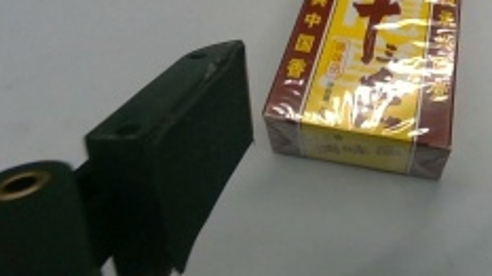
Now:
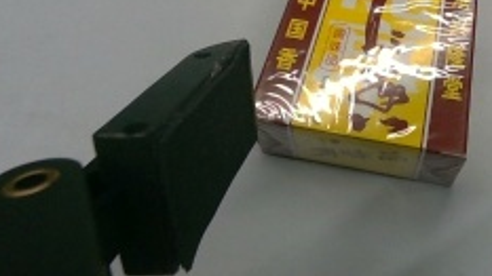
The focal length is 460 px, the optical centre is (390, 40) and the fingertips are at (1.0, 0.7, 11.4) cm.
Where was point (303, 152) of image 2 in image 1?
[309, 150]
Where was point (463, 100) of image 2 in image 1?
[448, 101]
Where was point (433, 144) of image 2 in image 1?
[423, 138]
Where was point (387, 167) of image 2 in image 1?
[383, 162]
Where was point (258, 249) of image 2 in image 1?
[262, 239]
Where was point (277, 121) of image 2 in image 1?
[289, 119]
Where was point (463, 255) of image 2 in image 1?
[451, 242]
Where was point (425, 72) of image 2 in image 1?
[415, 79]
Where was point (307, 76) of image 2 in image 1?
[313, 83]
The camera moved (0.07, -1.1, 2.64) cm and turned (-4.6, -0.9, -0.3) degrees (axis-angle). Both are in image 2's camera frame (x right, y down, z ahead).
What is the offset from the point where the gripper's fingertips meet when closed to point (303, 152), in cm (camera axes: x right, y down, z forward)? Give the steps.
In image 1: (309, 150)
Lens distortion: small
Without the rotation = (309, 150) rotated by (4.6, 0.9, 0.3) degrees = (317, 111)
Shift in y = 111 − 152 = -41 px
Pixels from centre = 111 − 40 = 71 px
Depth = (focal length × move down − pixels from centre × move ahead) ÷ shift = (460 × (-1.1) − 71 × 2.64) ÷ (-41) = (-506 − 187.44) ÷ (-41) = -693.44 ÷ (-41) = 16.9 cm
Right of the camera = (x − centre x) × depth ÷ focal length = (303 − 390) × 16.9 ÷ 460 = -3.2 cm
Down from the camera = (y − centre y) × depth ÷ focal length = (152 − 40) × 16.9 ÷ 460 = 4.1 cm
Offset = (right, down, depth) − fingertips = (-3.2, 4.1, 16.9) − (1.0, 0.7, 11.4) = (-4.2, 3.4, 5.5) cm
Between the fingers? no
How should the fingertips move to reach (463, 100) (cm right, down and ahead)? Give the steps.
In image 1: (448, 101)
Lens distortion: small
Without the rotation = (448, 101) rotated by (4.6, 0.9, 0.3) degrees = (455, 64)
Shift in y = 64 − 100 = -36 px
Pixels from centre = 64 − 40 = 24 px
Depth = (focal length × move down − pixels from centre × move ahead) ÷ shift = (460 × (-1.1) − 24 × 2.64) ÷ (-36) = (-506 − 63.36) ÷ (-36) = -569.36 ÷ (-36) = 15.8 cm
Right of the camera = (x − centre x) × depth ÷ focal length = (463 − 390) × 15.8 ÷ 460 = 2.5 cm
Down from the camera = (y − centre y) × depth ÷ focal length = (100 − 40) × 15.8 ÷ 460 = 2.1 cm
Offset = (right, down, depth) − fingertips = (2.5, 2.1, 15.8) − (1.0, 0.7, 11.4) = (1.5, 1.4, 4.4) cm
Between the fingers? no
